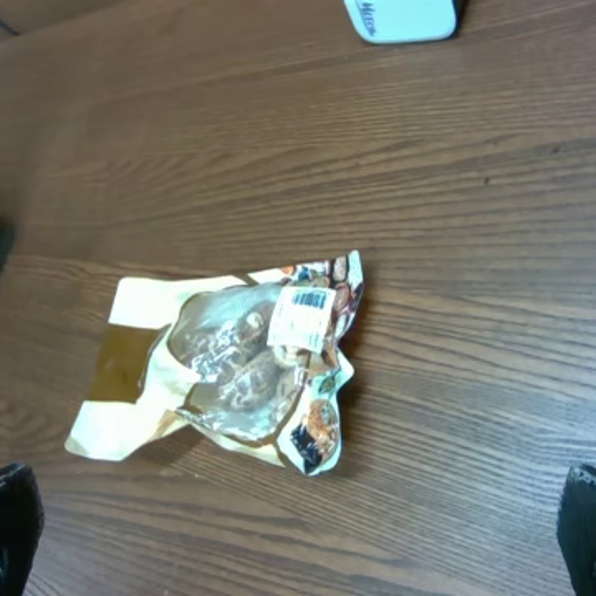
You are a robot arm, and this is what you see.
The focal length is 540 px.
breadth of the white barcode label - 1.6 in
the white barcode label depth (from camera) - 14.3 in
